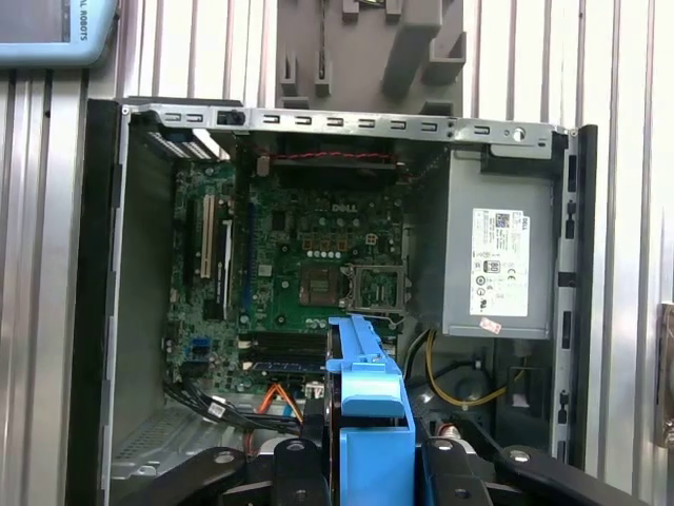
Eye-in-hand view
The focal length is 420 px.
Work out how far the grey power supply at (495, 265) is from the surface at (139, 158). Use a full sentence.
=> The Euclidean distance from the grey power supply at (495, 265) to the surface at (139, 158) measures 29.4 cm.
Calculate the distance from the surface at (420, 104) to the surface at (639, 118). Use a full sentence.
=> The real-world distance between the surface at (420, 104) and the surface at (639, 118) is approximately 25.3 cm.
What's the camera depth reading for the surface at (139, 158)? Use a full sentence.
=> Looking through the camera, the surface at (139, 158) is about 34.3 cm away.
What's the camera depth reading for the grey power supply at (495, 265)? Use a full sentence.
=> The distance from the camera to the grey power supply at (495, 265) comes out to 30.4 cm.
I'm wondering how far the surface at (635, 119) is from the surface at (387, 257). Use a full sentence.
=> The surface at (635, 119) lies at a distance from the surface at (387, 257) of about 32.9 cm.
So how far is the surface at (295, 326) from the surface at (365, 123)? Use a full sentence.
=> The direct distance between the surface at (295, 326) and the surface at (365, 123) works out to 23.2 cm.
